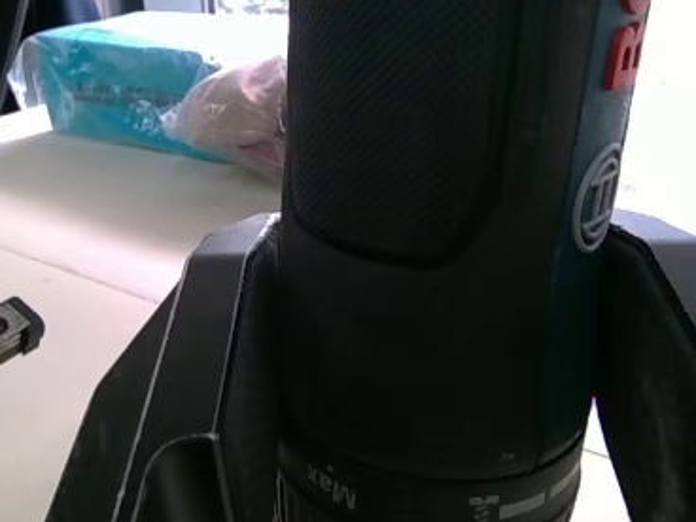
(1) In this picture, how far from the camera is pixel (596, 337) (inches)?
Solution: Around 3.2 in.
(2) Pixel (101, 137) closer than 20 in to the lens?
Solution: No.
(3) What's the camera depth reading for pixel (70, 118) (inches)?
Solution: Looks like 25.3 in.
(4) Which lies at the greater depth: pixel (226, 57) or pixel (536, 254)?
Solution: Pixel (226, 57) is the farther one.
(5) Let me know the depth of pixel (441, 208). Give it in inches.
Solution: About 2.7 in.
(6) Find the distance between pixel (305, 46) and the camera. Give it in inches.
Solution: Depth: 2.8 in.
